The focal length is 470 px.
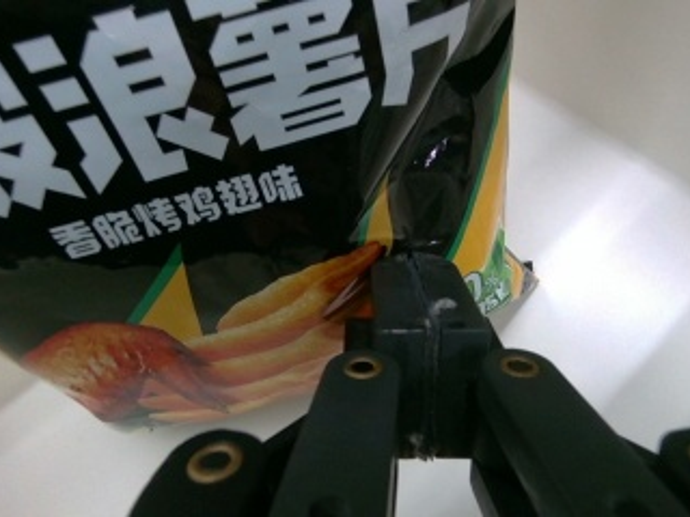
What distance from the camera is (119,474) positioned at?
159mm

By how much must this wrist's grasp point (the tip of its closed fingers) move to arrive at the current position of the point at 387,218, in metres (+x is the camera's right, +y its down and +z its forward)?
(-0.009, -0.015, -0.028)

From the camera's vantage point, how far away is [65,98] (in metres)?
0.065

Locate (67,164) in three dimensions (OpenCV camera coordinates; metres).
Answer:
(-0.038, -0.013, 0.067)

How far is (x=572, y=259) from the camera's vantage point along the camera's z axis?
0.567ft

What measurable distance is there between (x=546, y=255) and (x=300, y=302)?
122 mm

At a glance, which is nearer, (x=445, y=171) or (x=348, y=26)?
(x=348, y=26)

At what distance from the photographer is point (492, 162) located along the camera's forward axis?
8.9cm

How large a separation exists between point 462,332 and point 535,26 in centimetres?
16.3

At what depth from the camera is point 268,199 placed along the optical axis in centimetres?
8.4

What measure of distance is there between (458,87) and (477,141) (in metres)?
0.013

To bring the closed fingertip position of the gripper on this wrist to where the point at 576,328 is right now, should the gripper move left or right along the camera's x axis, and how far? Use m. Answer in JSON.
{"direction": "right", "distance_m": 0.066}

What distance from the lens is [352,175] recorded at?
0.244ft

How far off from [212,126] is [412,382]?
0.160ft

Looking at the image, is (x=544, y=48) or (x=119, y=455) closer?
(x=119, y=455)

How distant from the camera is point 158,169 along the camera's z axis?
77 millimetres

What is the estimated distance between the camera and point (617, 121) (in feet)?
0.594

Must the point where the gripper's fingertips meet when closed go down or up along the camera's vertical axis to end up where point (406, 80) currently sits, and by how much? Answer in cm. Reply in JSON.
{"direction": "up", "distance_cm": 3.4}

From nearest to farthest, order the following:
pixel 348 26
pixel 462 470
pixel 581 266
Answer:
pixel 348 26
pixel 462 470
pixel 581 266

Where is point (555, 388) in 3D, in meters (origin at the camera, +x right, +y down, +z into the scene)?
(0.027, 0.017, 0.059)

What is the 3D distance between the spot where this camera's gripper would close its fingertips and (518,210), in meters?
0.094

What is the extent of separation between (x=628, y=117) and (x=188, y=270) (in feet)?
0.573

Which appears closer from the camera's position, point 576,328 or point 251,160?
point 251,160

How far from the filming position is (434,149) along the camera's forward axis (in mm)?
80

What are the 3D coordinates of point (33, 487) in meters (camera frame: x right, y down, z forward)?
(-0.103, 0.077, 0.161)

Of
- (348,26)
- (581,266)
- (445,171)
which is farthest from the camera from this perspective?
(581,266)
